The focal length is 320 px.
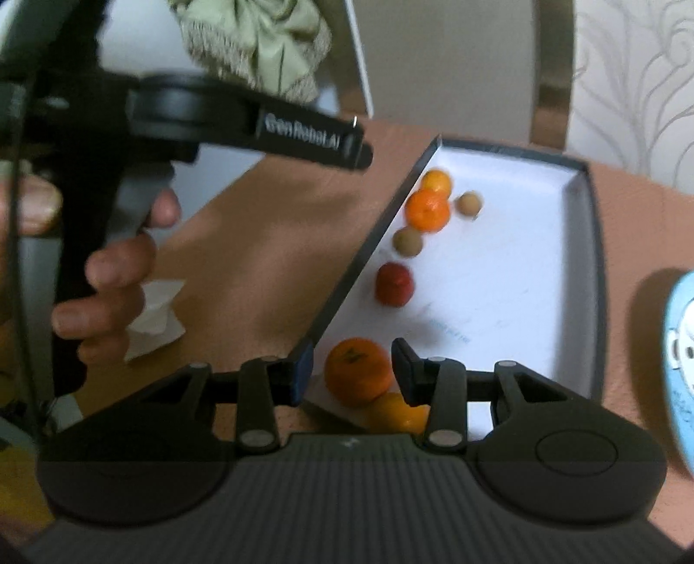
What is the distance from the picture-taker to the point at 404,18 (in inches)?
14.45

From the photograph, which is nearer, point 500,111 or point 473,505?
point 473,505

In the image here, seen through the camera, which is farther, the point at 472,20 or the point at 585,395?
the point at 472,20

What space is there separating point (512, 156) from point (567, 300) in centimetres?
16.9

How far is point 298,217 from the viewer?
33.6cm

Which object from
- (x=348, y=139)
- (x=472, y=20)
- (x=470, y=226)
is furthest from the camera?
(x=472, y=20)

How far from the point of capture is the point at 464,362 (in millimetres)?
195

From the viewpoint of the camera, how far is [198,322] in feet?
0.857

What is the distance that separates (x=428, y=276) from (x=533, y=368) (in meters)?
0.108

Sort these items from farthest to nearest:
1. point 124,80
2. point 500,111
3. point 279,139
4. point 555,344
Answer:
point 500,111
point 555,344
point 279,139
point 124,80

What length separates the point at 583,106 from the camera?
35.8 centimetres

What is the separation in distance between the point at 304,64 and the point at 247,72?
104mm

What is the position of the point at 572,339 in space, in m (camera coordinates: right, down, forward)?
(0.155, 0.050, 0.184)

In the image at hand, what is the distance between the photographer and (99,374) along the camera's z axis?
234 mm

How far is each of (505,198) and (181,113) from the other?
30.2 centimetres

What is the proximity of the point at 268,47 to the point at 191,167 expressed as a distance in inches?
10.40

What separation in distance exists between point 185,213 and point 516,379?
0.615m

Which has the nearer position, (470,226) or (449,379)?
(449,379)

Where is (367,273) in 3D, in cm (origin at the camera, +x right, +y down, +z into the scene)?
(1.2, 0.5, 25.6)

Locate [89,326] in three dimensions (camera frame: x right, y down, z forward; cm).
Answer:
(-10.0, 2.3, 9.1)

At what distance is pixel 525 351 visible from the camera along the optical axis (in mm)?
189

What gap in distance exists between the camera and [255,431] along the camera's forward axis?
2.29 inches

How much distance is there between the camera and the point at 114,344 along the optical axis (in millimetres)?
105
